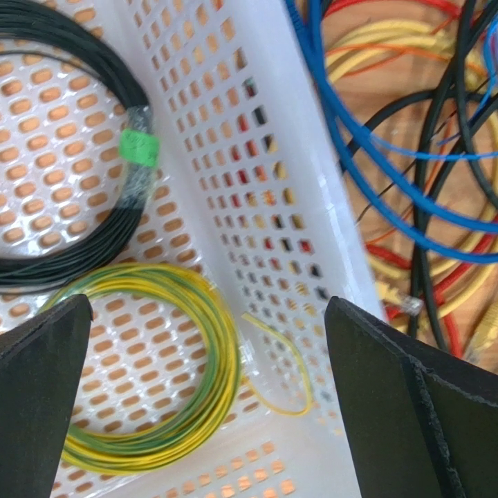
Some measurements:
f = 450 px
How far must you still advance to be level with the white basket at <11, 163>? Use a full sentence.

Only counting the approach direction, the white basket at <11, 163> is forward of the fingertip plane by 99mm.

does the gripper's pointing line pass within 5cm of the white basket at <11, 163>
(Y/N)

N

